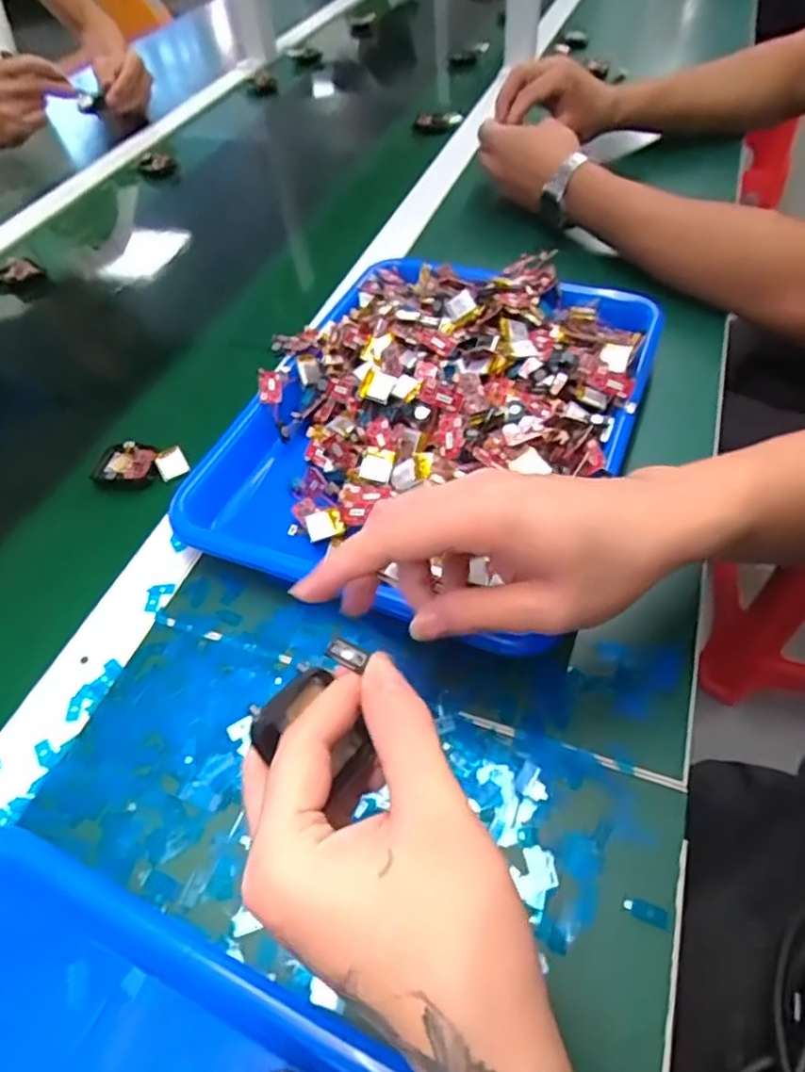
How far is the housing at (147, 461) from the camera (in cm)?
45.8
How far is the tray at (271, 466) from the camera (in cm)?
43.7
